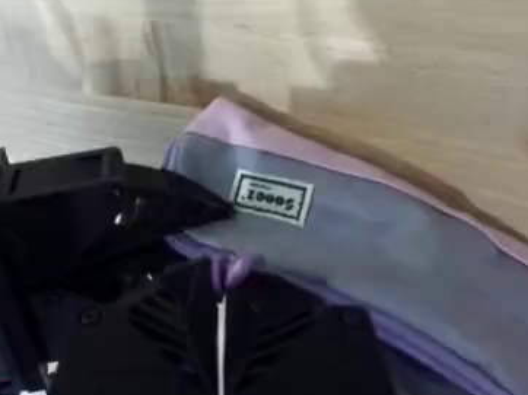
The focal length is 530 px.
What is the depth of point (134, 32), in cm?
30.1
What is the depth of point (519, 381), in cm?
21.3
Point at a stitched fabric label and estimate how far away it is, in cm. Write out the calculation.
Position in the image: (266, 196)
Edge pixels: (234, 185), (309, 206)
Apparent size = √((309 - 234)² + (206 - 185)²) = 78 px
Physical size ≈ 3.8 cm
Distance = focal length × physical size / apparent size = 530 × 3.8 / 78 = 25.8 cm
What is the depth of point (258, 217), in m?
0.25
